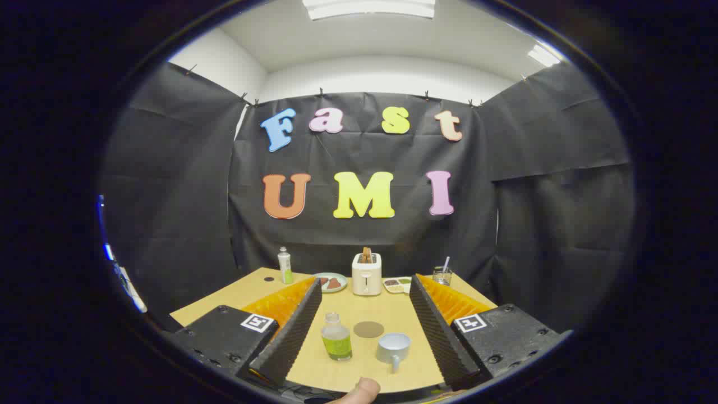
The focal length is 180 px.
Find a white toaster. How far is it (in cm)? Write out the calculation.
Pixel: (366, 274)
Edge pixels: (352, 274), (381, 273)
Apparent span = sqrt((381 - 352)**2 + (274 - 273)**2) = 29 px
Real span ~ 11.9 cm
Distance from the camera = focal length * real span / apparent span = 180 * 11.9 / 29 = 73.9 cm
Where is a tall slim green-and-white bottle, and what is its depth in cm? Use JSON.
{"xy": [285, 265], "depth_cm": 77.6}
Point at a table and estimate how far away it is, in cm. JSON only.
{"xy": [392, 314], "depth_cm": 52.8}
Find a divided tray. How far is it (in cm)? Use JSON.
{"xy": [397, 284], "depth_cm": 76.9}
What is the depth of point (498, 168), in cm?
92.9
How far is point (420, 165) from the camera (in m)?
1.043
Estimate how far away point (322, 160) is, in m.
1.053
